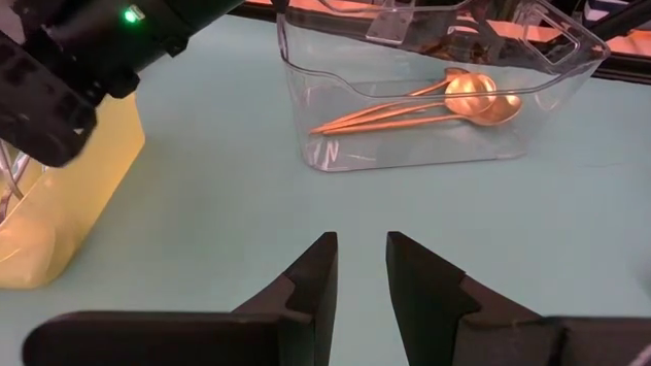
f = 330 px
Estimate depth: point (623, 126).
~13.5 inches.
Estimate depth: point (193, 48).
~18.2 inches.
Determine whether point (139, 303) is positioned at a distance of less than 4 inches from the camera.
No.
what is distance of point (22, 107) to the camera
~5.9 inches.
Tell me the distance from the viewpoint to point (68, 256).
~9.4 inches.
